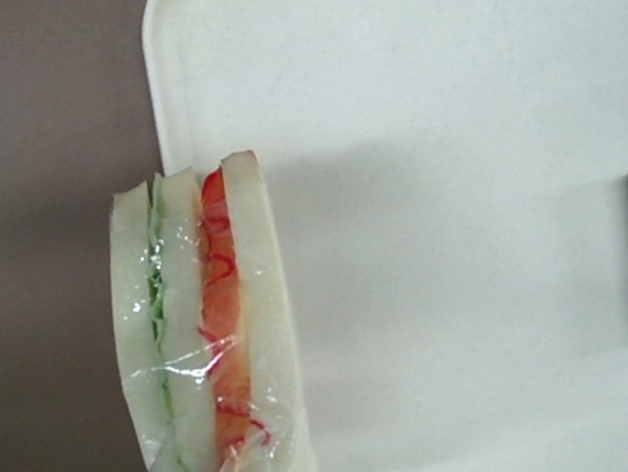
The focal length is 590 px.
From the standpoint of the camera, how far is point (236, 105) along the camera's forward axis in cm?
24.0

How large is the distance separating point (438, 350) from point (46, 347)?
0.179 meters

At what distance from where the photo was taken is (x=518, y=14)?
0.233 meters

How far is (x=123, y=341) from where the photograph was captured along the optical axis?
0.131m

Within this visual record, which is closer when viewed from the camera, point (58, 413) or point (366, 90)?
point (366, 90)

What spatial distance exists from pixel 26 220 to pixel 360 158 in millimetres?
145

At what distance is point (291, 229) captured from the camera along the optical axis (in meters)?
0.250

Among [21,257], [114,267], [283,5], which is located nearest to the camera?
[114,267]

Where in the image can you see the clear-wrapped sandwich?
(206, 348)

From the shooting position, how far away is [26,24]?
0.766ft

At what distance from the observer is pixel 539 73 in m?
0.237

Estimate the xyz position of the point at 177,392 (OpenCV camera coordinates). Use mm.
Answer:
(-30, 35, 128)

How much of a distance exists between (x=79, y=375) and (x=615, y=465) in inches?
10.10

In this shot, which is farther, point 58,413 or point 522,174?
point 58,413

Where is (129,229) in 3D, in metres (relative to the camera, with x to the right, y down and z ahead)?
(-0.045, -0.002, 0.141)

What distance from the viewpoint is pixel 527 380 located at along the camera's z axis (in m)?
0.265

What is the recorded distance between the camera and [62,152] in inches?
9.61

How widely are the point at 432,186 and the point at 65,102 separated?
6.05 inches
